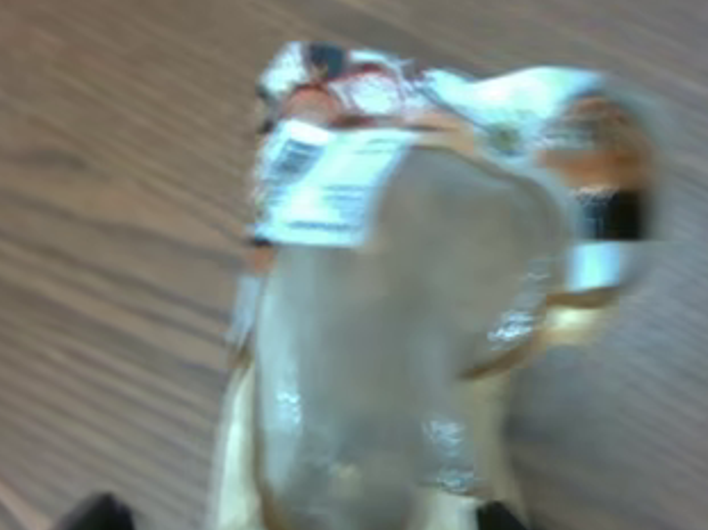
Using depth, how far is pixel (565, 440) from pixel (613, 492)? Answer: approx 21 millimetres
What is the depth value of pixel (233, 299)? Answer: 254 millimetres, roughly.
What distance is pixel (542, 51) from the camera at? Answer: Somewhere near 243 millimetres.
i need the depth for pixel (158, 260) Answer: I'd say 259 millimetres.
What distance is pixel (103, 378) from the camera at? Answer: Roughly 260 millimetres from the viewpoint.
What's the straight distance from pixel (158, 260) over to pixel (233, 299)? Answer: The distance is about 31 millimetres.
